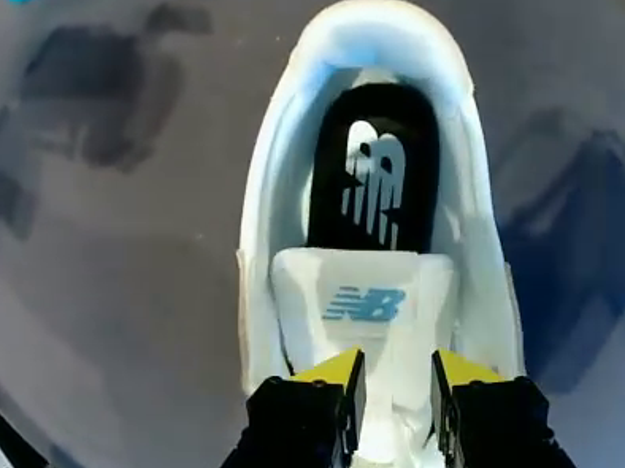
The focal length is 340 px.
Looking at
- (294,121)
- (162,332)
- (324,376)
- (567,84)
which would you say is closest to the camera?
(324,376)

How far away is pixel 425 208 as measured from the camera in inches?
5.57

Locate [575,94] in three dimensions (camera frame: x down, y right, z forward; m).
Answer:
(-0.098, 0.172, 0.160)

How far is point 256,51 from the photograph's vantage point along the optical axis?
0.193 m

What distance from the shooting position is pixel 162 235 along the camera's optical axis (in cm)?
21.4

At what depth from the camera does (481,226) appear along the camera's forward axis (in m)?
0.099

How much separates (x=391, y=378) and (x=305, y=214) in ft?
0.260

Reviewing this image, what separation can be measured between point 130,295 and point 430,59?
24.4 cm

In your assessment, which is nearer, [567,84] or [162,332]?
[567,84]

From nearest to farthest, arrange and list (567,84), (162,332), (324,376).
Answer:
(324,376) → (567,84) → (162,332)

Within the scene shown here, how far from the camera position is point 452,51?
74mm

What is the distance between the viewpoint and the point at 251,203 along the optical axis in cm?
11.6

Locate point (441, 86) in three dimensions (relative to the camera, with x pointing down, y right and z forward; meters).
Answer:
(-0.043, 0.035, 0.084)

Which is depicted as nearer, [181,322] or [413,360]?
[413,360]

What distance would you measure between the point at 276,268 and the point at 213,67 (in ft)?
0.521

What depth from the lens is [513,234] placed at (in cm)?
17.8

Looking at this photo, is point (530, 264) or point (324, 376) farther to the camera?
point (530, 264)

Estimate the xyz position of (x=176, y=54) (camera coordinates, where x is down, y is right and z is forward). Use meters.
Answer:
(-0.123, -0.106, 0.203)

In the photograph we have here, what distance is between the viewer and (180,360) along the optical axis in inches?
8.75

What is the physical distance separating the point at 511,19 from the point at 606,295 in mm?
213

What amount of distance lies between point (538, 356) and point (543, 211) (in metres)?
0.103

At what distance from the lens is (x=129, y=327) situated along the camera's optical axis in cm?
22.8

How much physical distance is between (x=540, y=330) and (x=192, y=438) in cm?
28.3
